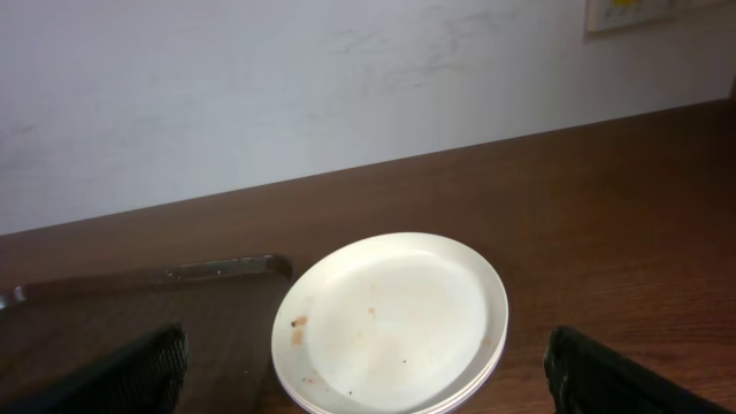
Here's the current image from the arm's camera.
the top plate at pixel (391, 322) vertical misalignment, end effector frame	Down: 0.144 m
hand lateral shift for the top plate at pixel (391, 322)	Right: 0.021 m
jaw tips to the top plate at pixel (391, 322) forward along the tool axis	0.168 m
